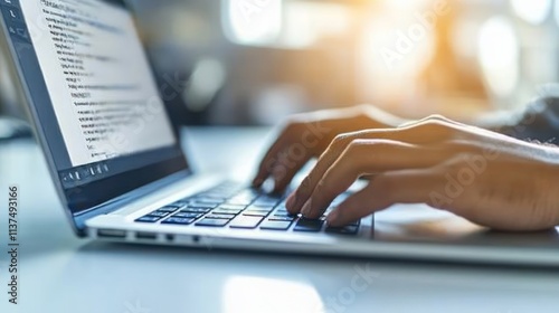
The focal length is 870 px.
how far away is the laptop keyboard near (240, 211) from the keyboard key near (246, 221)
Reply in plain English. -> That's roughly 0.027m.
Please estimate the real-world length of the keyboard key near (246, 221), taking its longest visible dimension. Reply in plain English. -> 0.017m, roughly.
